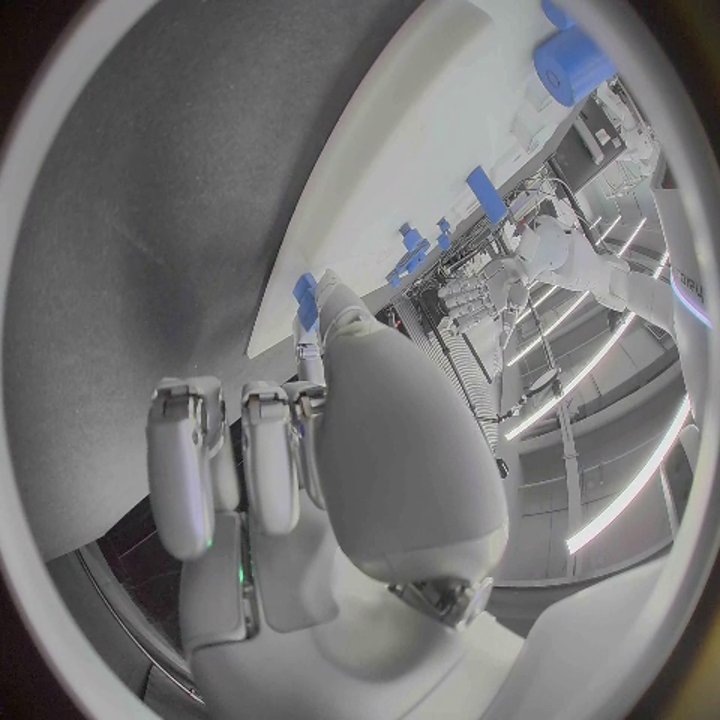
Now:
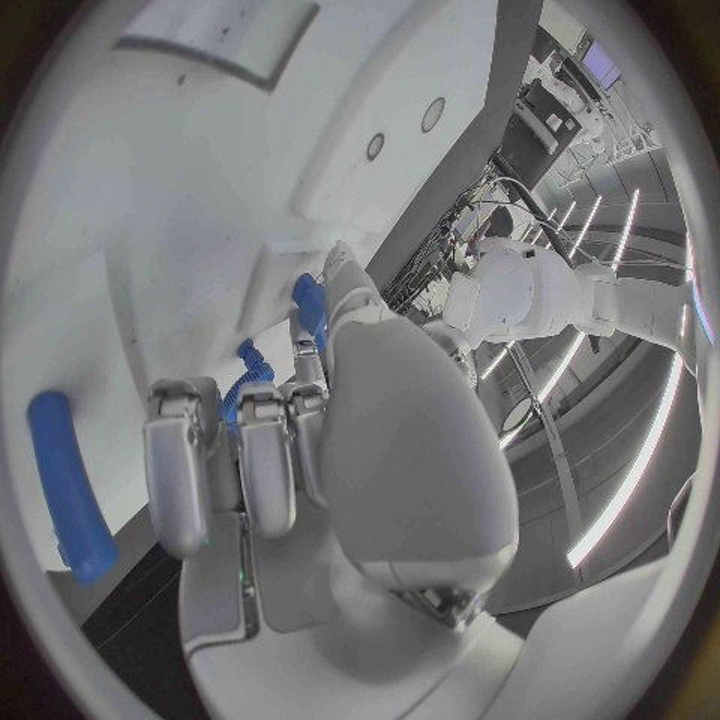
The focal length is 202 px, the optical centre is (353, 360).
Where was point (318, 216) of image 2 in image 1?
[495, 174]
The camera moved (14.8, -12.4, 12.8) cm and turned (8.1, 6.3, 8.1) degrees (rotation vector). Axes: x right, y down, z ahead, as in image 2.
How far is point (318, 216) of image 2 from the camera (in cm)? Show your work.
In image 1: (495, 174)
Lens distortion: too large to triangulate
Estimated depth ≈ 9.1 cm
